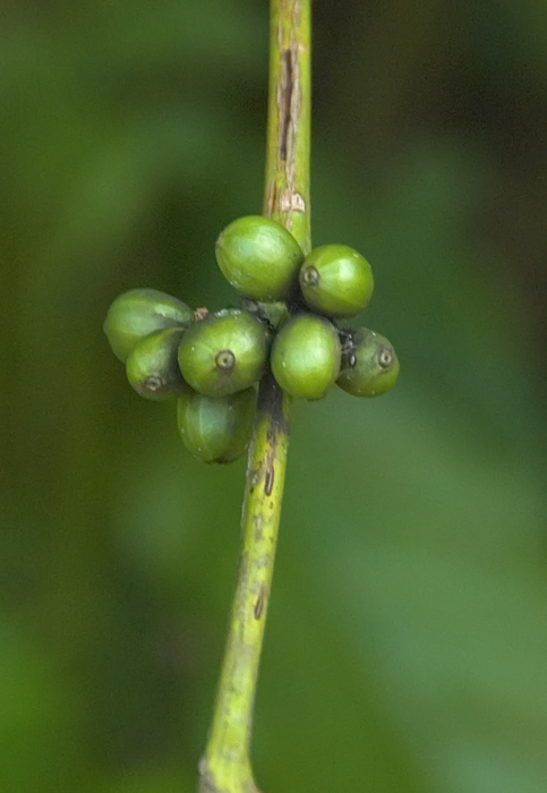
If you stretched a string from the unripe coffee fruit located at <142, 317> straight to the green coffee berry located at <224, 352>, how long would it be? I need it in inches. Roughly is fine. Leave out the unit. 1
